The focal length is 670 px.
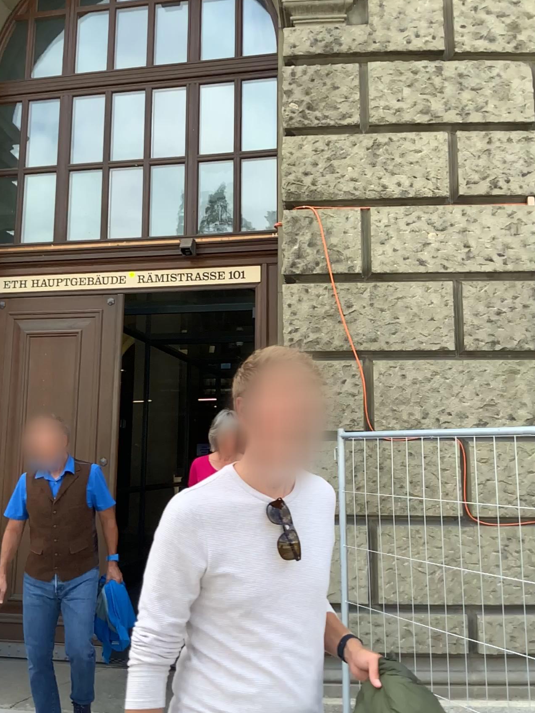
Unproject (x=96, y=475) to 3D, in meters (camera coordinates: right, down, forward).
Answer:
(-0.97, 0.68, 3.84)

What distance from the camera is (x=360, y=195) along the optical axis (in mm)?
4372

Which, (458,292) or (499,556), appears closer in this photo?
(499,556)

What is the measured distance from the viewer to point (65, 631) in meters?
3.67

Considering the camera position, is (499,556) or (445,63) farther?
(445,63)

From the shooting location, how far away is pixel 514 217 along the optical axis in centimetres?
430

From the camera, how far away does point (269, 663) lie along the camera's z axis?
1486 millimetres

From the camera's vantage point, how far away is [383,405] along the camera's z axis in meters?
4.12

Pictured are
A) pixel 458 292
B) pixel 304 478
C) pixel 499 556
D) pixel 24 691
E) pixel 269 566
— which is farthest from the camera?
pixel 24 691

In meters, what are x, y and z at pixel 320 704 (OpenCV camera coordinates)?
(0.12, 0.80, 1.53)

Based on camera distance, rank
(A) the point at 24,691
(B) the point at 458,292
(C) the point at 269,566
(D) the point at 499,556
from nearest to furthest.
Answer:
(C) the point at 269,566, (D) the point at 499,556, (B) the point at 458,292, (A) the point at 24,691

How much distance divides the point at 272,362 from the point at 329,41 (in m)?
3.70

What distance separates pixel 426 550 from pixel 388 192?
2.27 metres

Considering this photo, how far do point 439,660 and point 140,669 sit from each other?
2.99 metres

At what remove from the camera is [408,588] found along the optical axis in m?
3.97

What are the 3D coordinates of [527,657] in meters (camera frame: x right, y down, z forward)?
(1.52, 1.75, 3.88)

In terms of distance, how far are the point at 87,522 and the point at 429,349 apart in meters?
2.28

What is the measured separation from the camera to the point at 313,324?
4249mm

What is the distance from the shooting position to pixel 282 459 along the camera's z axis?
1586mm

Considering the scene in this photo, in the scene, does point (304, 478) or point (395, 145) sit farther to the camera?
point (395, 145)

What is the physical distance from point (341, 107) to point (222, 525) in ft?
12.0

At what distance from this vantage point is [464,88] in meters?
4.45

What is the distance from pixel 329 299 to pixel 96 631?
94.1 inches
